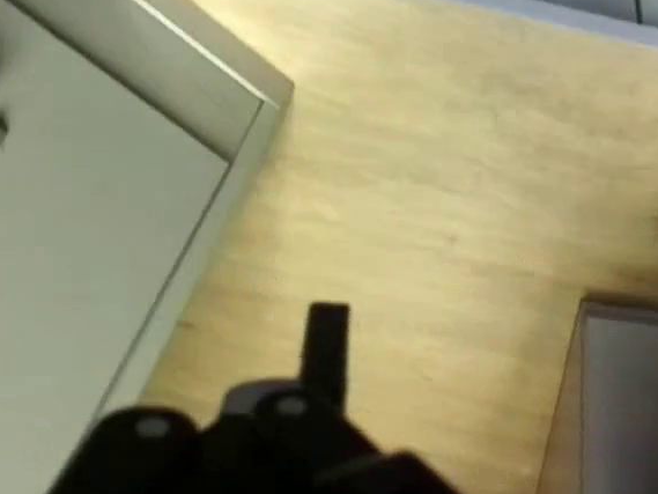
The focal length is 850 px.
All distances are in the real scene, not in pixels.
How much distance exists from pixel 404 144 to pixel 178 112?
174mm

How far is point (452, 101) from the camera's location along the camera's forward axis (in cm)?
57.7

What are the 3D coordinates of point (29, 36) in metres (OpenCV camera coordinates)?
(-0.157, -0.110, 0.456)

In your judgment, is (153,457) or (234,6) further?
(234,6)

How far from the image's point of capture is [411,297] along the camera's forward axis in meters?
0.690

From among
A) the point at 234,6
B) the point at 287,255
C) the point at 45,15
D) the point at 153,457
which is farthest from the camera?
the point at 287,255

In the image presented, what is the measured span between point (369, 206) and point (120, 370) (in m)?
0.305

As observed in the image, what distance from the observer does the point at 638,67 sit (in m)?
0.535

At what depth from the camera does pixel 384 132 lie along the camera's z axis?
0.602 m

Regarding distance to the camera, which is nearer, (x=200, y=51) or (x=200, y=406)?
(x=200, y=51)

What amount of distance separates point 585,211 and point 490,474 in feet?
1.051

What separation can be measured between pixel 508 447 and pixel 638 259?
0.799 feet

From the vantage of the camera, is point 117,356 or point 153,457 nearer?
point 153,457

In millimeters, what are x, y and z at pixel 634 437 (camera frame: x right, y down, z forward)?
(209, 131, 569)

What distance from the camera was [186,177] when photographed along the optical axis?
0.475m

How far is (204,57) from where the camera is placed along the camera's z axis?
1.798 ft

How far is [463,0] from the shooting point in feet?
1.758

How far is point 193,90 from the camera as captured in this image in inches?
20.59

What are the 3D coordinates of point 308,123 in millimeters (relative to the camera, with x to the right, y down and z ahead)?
(-14, -88, 610)

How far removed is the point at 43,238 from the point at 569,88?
0.344 metres

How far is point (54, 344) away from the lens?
0.368m

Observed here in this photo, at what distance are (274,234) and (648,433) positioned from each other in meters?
0.315

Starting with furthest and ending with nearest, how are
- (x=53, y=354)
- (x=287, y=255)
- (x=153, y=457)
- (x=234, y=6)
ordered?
(x=287, y=255), (x=234, y=6), (x=53, y=354), (x=153, y=457)
